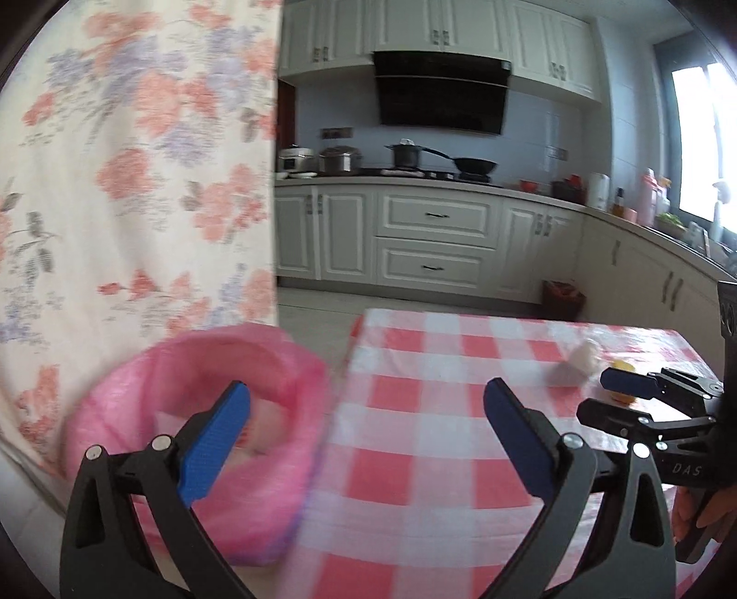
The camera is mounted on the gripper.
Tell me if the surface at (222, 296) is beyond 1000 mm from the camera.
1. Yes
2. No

2. No

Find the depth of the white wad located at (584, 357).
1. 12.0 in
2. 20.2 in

1. 12.0 in

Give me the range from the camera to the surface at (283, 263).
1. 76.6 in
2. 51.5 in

1. 76.6 in

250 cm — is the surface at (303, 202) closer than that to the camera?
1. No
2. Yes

2. Yes

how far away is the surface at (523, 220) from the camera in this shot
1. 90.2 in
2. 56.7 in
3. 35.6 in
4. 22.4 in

2. 56.7 in

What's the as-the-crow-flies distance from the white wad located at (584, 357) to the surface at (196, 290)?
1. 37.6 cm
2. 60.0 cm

2. 60.0 cm

